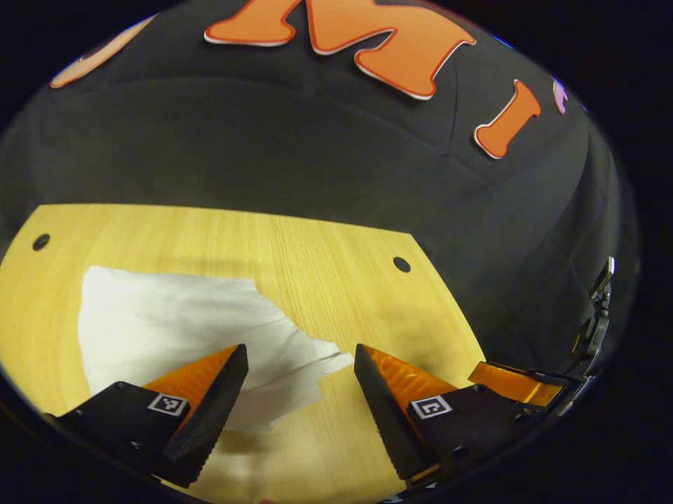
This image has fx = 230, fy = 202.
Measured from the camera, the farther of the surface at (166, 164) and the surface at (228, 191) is the surface at (228, 191).
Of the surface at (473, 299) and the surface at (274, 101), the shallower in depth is the surface at (274, 101).
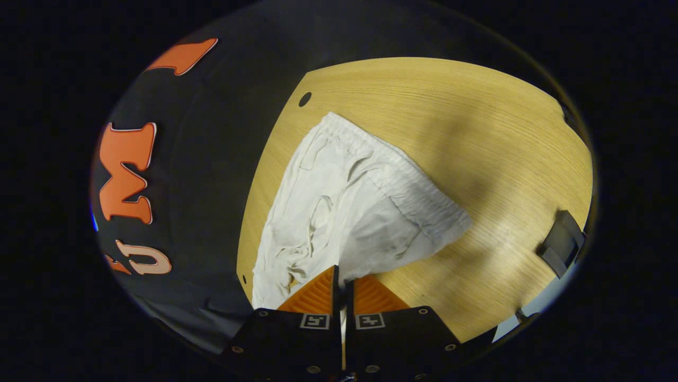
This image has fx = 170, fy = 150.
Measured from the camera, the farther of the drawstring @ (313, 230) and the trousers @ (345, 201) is the drawstring.
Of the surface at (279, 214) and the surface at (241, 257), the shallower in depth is the surface at (279, 214).
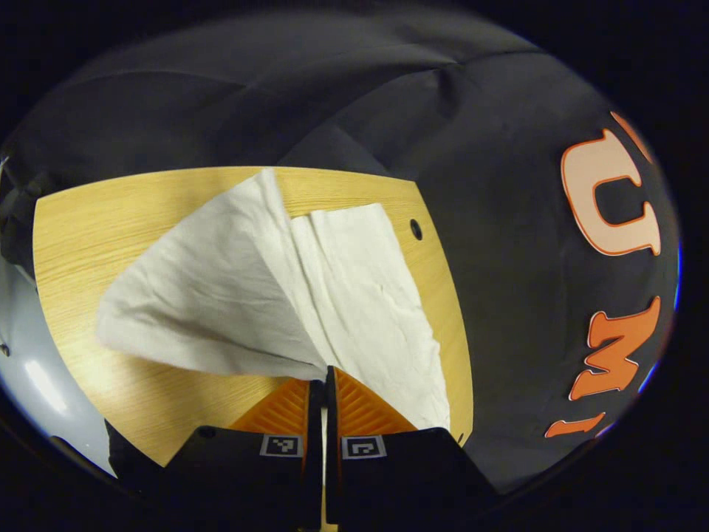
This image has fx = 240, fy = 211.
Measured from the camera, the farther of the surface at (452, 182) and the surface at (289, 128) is the surface at (452, 182).
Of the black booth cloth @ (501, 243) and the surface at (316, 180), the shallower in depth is the surface at (316, 180).
